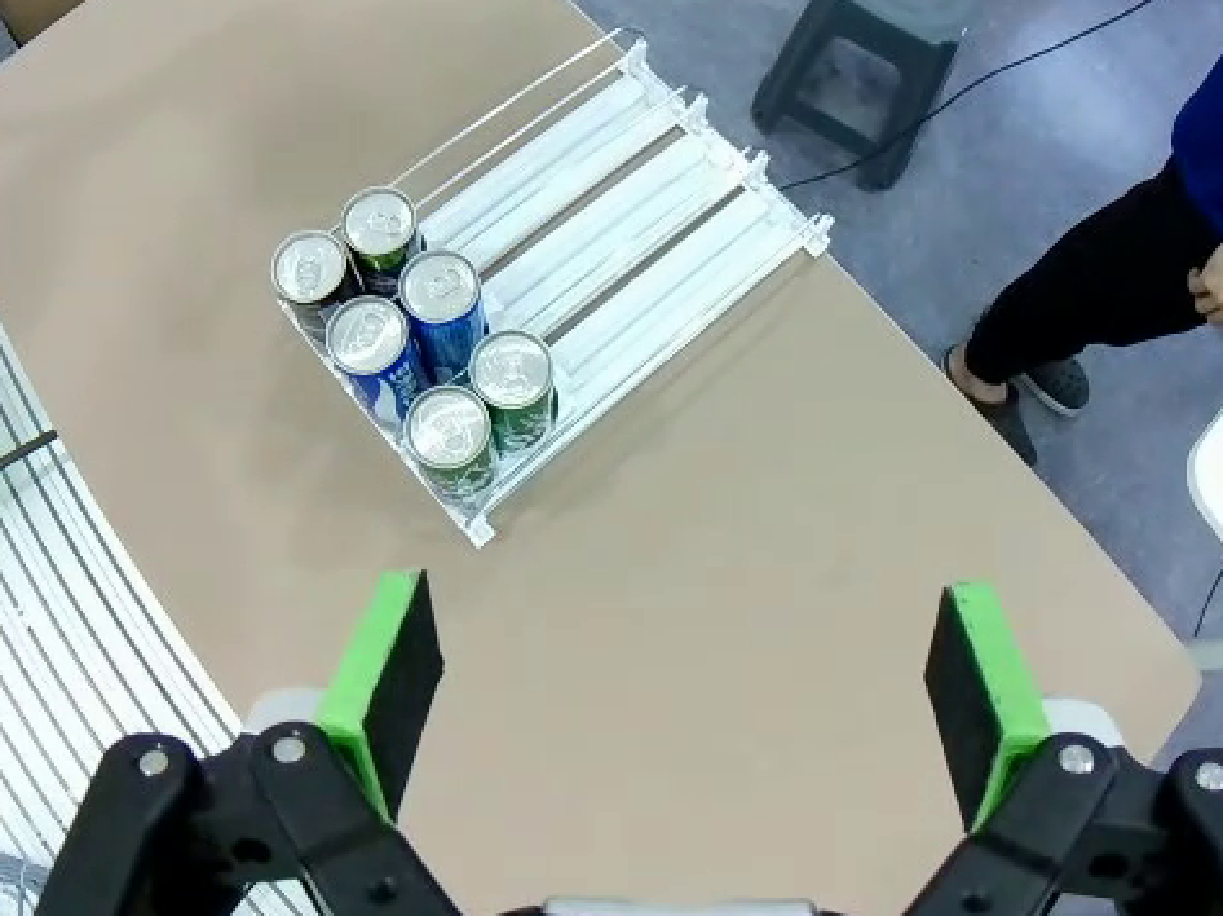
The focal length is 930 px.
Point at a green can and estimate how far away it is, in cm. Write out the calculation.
Location: (510, 368)
Endpoints: (482, 400), (551, 377)
Size in pixels = sqrt((551 - 482)^2 + (400 - 377)^2) = 73 px
Real size: about 4.4 cm
Depth = focal length * real size / size in pixels = 930 * 4.4 / 73 = 56.1 cm
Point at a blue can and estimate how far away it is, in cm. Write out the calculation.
Location: (438, 280)
Endpoints: (412, 325), (478, 302)
Size in pixels = sqrt((478 - 412)^2 + (325 - 302)^2) = 70 px
Real size: about 3.9 cm
Depth = focal length * real size / size in pixels = 930 * 3.9 / 70 = 51.8 cm
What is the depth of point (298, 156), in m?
0.747
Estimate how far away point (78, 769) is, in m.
0.667
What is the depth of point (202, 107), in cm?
75.3
